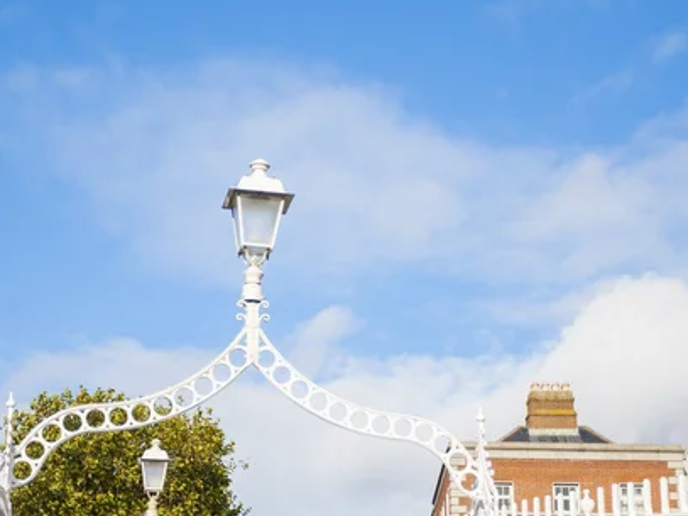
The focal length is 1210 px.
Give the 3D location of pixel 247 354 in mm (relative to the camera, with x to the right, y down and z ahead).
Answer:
(-1081, 1081, 13653)

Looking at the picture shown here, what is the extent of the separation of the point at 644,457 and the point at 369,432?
38878 millimetres

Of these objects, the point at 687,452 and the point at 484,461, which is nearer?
the point at 484,461

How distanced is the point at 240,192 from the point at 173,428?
25207mm

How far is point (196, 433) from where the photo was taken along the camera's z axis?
37.1 m

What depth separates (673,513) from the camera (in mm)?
7360

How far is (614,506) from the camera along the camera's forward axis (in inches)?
313

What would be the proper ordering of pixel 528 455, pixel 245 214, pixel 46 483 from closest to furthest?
1. pixel 245 214
2. pixel 46 483
3. pixel 528 455

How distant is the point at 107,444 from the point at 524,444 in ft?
62.7

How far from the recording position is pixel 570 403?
50.8 m

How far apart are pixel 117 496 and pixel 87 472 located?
1.23m

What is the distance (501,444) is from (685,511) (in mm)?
41496

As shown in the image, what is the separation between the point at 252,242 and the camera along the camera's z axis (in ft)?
42.2

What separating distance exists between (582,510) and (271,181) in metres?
5.44

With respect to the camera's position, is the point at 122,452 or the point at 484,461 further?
the point at 122,452

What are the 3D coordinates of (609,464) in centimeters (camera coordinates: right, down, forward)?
(1072, 832, 4932)

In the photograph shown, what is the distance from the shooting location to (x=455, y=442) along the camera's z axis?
1327 cm

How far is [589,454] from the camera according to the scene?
49120 mm

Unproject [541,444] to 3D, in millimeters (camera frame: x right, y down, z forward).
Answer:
(7899, 7424, 48753)

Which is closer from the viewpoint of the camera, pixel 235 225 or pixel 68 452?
pixel 235 225

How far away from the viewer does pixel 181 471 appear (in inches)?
1416

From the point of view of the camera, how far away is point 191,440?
36.6 meters

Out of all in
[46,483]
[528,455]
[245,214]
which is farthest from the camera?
[528,455]
